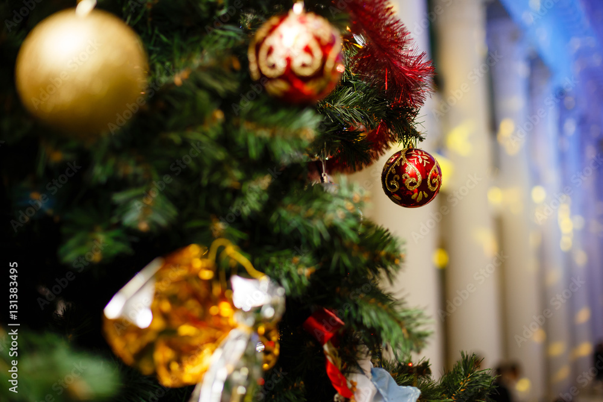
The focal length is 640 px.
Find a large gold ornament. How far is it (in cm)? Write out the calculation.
Position in the image: (81, 71)
Edges: (16, 71), (146, 71)
Apparent span = 146 - 16 = 130 px
True span ≈ 9.6 cm
Distance from the camera = focal length * true span / apparent span = 640 * 9.6 / 130 = 47.3 cm
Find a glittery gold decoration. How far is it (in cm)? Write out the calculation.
Position in the image: (170, 317)
Edges: (140, 370), (208, 252)
Apparent span = sqrt((208 - 140)^2 + (370 - 252)^2) = 136 px
True span ≈ 10.7 cm
Distance from the camera = focal length * true span / apparent span = 640 * 10.7 / 136 = 50.4 cm
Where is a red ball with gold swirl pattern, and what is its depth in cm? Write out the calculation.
Position in the image: (297, 56)
Edges: (255, 35), (338, 79)
Apparent span = sqrt((338 - 255)^2 + (79 - 35)^2) = 94 px
True span ≈ 8.1 cm
Distance from the camera = focal length * true span / apparent span = 640 * 8.1 / 94 = 55.1 cm
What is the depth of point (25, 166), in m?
0.534
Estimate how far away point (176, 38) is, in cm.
55.8
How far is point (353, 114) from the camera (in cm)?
76.4
